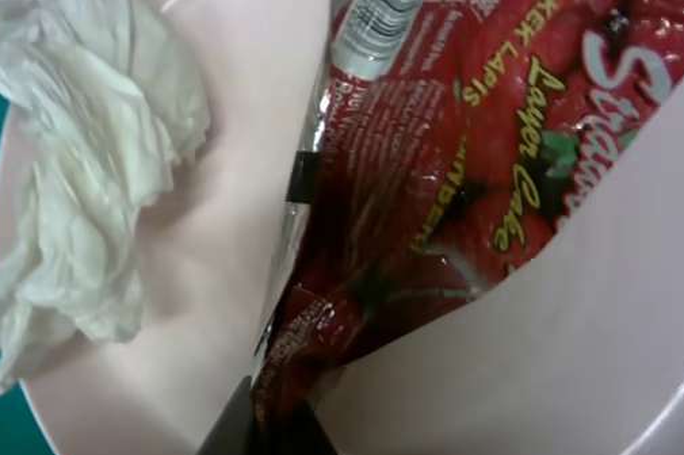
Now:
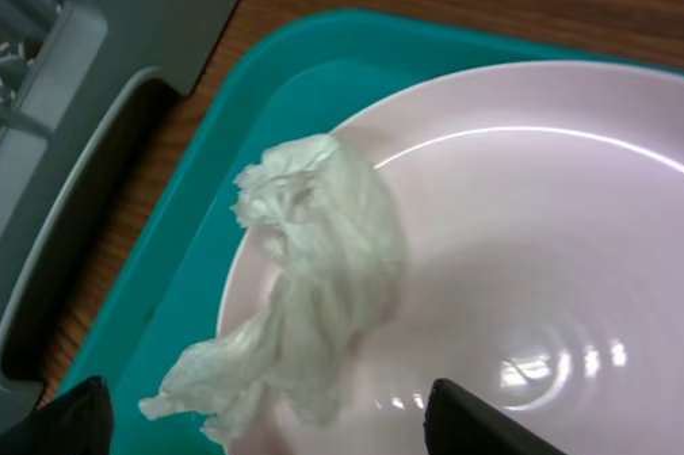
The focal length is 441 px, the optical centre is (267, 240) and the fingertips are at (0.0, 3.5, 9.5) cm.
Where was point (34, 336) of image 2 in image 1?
out of view
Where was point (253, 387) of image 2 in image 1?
[18, 311]
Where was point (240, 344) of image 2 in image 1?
[9, 262]
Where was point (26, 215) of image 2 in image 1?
out of view
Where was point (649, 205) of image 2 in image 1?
out of view
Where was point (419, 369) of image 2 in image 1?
[251, 245]
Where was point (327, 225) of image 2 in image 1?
[65, 68]
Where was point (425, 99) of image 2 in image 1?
out of view
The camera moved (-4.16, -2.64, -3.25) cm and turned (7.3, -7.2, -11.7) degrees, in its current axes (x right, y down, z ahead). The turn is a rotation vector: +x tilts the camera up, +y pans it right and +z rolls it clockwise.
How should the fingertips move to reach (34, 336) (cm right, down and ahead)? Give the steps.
Same point in image 1: out of view, so can't triangulate
Estimated depth ≈ 20.2 cm
Right of the camera = (x - centre x) × depth / focal length = (34 - 267) × 20.2 / 441 = -10.7 cm
Down from the camera = (y - centre y) × depth / focal length = (336 - 240) × 20.2 / 441 = 4.4 cm
Offset = (right, down, depth) - fingertips = (-10.7, 4.4, 20.2) - (0.0, 3.5, 9.5) = (-10.7, 0.9, 10.7) cm
Between the fingers? no
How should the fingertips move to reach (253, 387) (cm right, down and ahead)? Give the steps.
Same point in image 1: (18, 311)
Lens distortion: small
Without the rotation = (18, 311) rotated by (-7.3, 7.2, 11.7) degrees = (68, 318)
Shift in x = 68 - 253 = -185 px
Pixels from centre = 68 - 267 = -199 px
Depth = (focal length × move right - pixels from centre × move ahead) / shift = (441 × (-4.16) - (-199) × (-3.25)) / (-185) = (-1834.56 - 646.75) / (-185) = -2481.31 / (-185) = 13.4 cm
Right of the camera = (x - centre x) × depth / focal length = (253 - 267) × 13.4 / 441 = -0.4 cm
Down from the camera = (y - centre y) × depth / focal length = (387 - 240) × 13.4 / 441 = 4.5 cm
Offset = (right, down, depth) - fingertips = (-0.4, 4.5, 13.4) - (0.0, 3.5, 9.5) = (-0.4, 1.0, 3.9) cm
Between the fingers? no
